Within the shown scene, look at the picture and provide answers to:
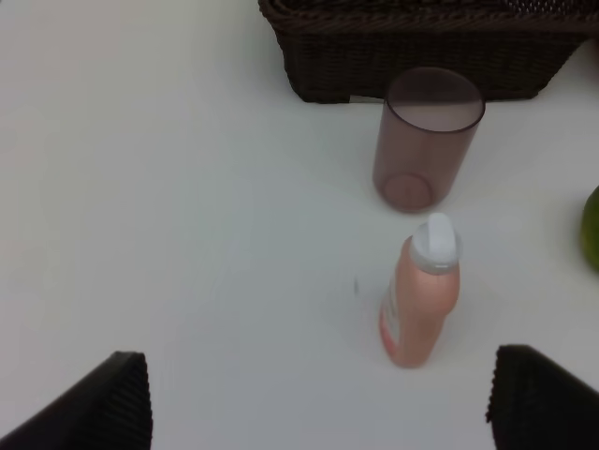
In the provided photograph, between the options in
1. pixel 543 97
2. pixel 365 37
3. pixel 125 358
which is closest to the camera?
pixel 125 358

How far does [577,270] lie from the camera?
1.453ft

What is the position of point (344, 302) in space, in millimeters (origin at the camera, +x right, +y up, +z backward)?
(30, -54, -419)

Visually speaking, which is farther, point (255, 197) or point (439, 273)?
point (255, 197)

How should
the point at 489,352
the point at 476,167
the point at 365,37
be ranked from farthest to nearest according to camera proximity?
the point at 476,167, the point at 365,37, the point at 489,352

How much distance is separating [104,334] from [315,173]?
211mm

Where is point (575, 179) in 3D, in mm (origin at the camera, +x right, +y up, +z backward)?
(233, 43, -494)

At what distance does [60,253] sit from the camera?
0.432 m

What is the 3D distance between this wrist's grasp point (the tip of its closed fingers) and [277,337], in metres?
0.282

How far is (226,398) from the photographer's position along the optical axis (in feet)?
1.233

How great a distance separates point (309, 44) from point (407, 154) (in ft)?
0.433

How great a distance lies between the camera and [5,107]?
51.4 cm

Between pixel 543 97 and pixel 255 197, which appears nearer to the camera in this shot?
pixel 255 197

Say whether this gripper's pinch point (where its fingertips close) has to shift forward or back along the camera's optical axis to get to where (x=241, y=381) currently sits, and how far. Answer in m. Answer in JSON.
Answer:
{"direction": "forward", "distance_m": 0.259}

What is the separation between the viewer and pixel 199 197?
0.467 metres

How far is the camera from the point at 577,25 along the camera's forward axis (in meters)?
0.446

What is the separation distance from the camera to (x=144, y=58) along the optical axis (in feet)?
1.832

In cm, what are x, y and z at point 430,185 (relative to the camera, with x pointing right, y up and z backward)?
(9.5, 3.3, -43.1)

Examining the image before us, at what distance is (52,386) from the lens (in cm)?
37.6

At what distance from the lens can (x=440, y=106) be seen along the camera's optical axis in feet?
1.342

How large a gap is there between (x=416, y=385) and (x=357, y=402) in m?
0.042

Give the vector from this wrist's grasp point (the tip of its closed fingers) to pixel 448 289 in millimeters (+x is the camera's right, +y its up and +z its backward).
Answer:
(74, -2, -181)

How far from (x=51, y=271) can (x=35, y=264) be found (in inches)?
0.54

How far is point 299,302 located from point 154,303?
0.342 ft

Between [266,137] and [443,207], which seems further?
[266,137]

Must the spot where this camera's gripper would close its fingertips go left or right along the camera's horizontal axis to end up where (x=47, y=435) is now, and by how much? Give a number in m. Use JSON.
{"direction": "left", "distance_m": 0.043}

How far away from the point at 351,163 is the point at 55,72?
294 millimetres
